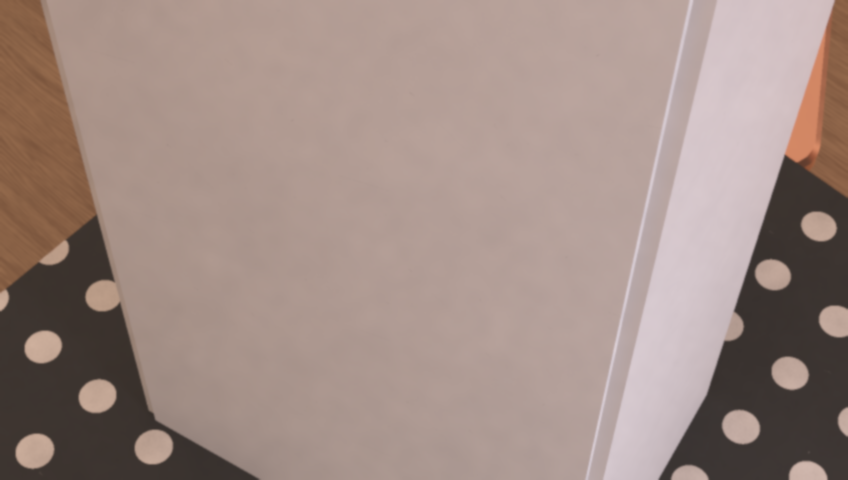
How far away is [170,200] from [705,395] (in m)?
0.44

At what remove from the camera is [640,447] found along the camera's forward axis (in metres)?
0.96

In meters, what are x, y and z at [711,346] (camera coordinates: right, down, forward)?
(0.172, 0.064, 1.055)

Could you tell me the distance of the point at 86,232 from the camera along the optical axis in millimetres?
1233

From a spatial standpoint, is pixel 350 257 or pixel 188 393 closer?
pixel 350 257

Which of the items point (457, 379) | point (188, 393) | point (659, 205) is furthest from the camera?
point (188, 393)

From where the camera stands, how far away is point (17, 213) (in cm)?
223.0

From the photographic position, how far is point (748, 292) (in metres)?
1.22

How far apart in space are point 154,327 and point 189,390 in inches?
2.57

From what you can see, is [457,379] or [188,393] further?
[188,393]

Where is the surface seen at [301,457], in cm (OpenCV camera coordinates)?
(-7.4, 13.1, 106.5)

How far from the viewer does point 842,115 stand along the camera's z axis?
2.33 meters

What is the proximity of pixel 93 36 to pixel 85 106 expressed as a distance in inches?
2.63

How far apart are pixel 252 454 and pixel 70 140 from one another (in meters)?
1.26

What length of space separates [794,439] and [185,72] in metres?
0.55

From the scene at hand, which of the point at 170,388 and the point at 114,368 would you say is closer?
the point at 170,388

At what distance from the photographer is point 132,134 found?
85.3 cm

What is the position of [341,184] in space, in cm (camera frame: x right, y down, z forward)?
(-3.6, -2.5, 78.0)

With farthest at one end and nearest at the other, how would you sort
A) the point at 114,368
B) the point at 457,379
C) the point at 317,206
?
the point at 114,368
the point at 457,379
the point at 317,206

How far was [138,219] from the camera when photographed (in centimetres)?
92.6

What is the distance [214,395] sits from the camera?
3.492ft

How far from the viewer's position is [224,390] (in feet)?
3.44

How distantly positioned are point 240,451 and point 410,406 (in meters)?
0.23
